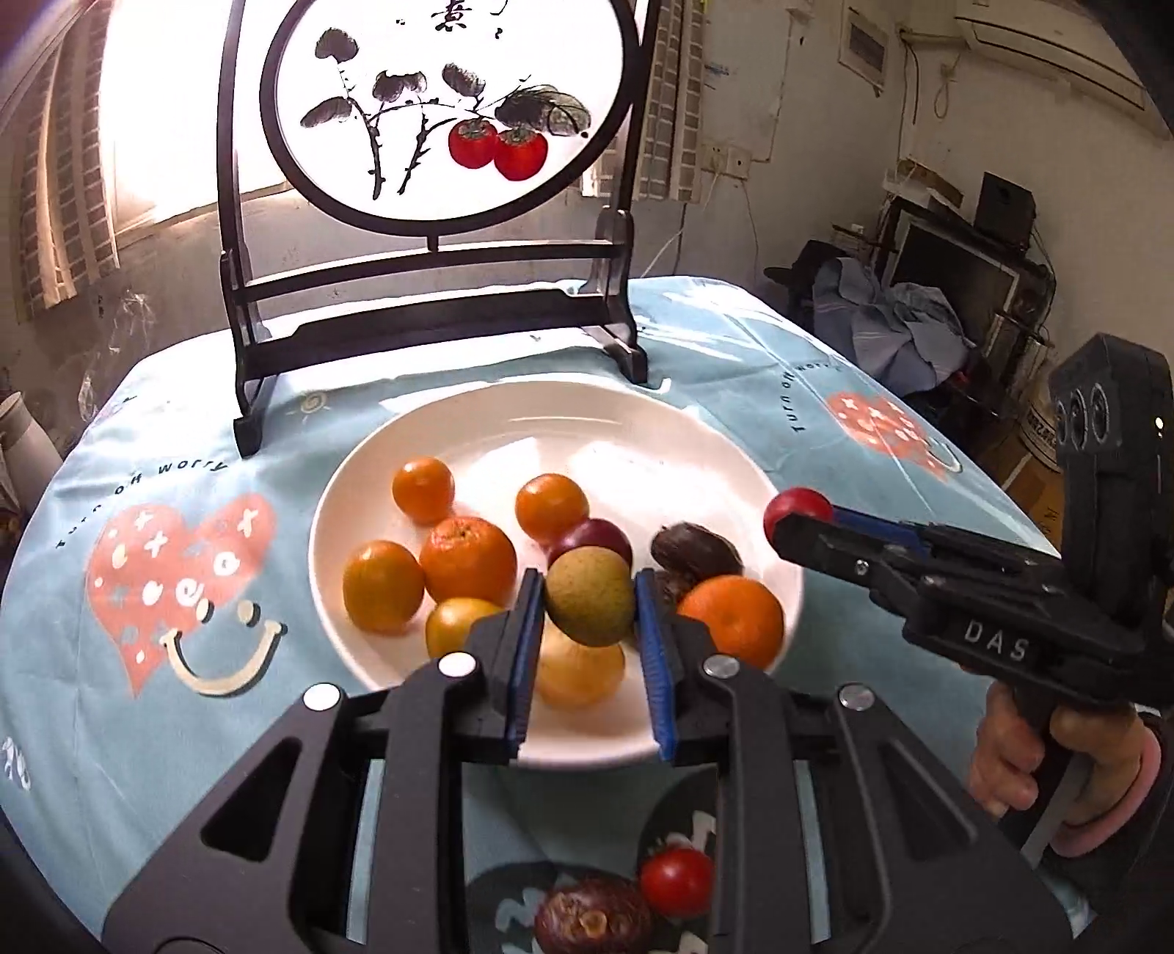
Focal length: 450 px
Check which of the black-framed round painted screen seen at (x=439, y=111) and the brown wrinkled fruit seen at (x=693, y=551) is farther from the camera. the black-framed round painted screen
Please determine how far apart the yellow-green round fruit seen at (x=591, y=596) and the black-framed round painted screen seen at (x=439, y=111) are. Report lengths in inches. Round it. 14 inches
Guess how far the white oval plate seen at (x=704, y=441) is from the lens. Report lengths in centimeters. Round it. 30 centimeters
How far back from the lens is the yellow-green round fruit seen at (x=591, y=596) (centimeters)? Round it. 11 centimeters
